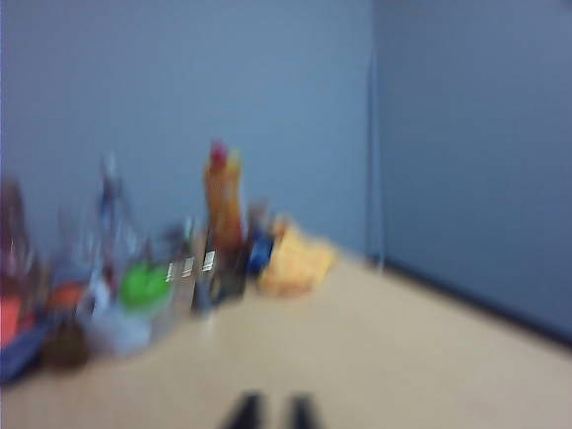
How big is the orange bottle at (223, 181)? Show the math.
Actual size ≈ 22.2 cm
Edge pixels: (222, 144), (225, 249)
Apparent size = √((225 − 222)² + (249 − 144)²) = 105 px
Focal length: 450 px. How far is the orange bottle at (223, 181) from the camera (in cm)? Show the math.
Distance from the camera = focal length × actual size ÷ apparent size = 450 × 22.2 ÷ 105 = 95.1 cm
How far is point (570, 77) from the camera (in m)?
1.627
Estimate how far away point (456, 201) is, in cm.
219.4
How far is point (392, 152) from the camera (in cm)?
248.5
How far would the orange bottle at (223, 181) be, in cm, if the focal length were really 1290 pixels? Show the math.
Distance from the camera = focal length × actual size ÷ apparent size = 1290 × 22.2 ÷ 105 = 272.7 cm
